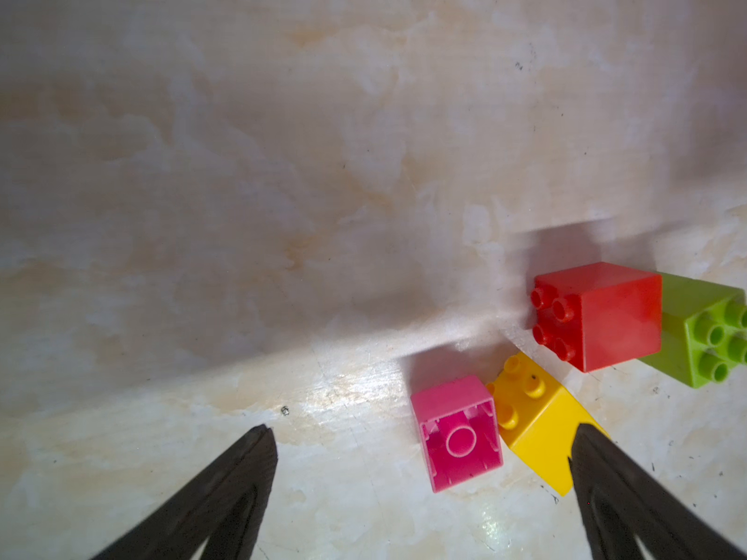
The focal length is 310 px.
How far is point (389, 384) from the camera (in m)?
0.142
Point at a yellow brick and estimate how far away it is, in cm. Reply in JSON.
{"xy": [541, 415], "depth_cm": 12.5}
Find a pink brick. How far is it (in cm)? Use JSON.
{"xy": [454, 409], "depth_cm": 12.5}
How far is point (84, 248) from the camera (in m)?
0.108
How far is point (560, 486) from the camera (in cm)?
13.4
